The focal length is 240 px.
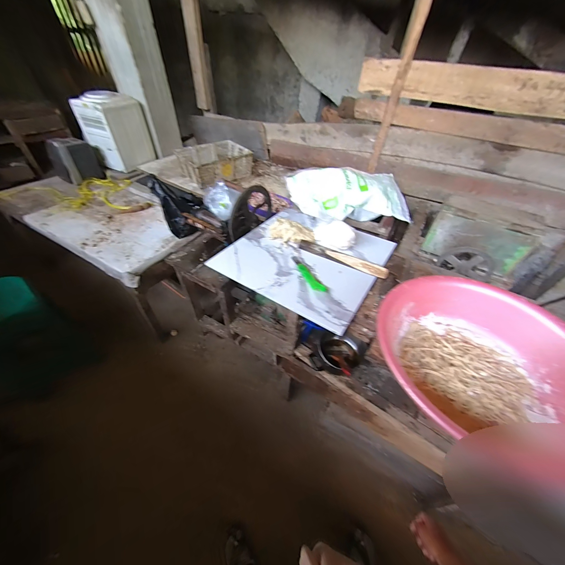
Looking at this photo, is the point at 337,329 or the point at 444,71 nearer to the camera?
the point at 337,329

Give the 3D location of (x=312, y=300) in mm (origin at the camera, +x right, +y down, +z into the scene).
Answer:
(85, 53, 690)

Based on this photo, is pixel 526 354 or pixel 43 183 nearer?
pixel 526 354

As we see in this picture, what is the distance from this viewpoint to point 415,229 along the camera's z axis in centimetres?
140.2

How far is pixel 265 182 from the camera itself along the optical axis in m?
1.75

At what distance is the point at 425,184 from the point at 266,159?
1.24 meters

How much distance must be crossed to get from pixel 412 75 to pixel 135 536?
101.08 inches

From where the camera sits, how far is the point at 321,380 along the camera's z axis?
0.95 metres

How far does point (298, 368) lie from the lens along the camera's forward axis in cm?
100.5

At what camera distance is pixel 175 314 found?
1.82 meters

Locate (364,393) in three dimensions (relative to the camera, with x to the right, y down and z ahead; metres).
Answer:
(0.288, 0.387, 0.846)

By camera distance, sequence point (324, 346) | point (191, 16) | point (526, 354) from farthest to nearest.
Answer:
1. point (191, 16)
2. point (324, 346)
3. point (526, 354)

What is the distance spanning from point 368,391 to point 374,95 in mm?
1710

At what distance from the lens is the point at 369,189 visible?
51.75 inches

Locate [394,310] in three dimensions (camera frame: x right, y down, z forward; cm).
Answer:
(26.7, 6.6, 57.9)

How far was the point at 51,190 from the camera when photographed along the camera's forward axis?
5.246 ft

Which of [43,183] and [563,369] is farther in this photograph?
[43,183]

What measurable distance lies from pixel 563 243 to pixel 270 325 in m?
1.83

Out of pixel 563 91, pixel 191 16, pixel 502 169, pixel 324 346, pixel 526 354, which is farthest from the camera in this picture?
pixel 191 16

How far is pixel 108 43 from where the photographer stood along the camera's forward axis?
155.4 cm

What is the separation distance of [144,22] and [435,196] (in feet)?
7.16

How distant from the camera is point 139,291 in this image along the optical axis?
1.21m

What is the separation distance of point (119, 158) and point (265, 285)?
1.74 meters
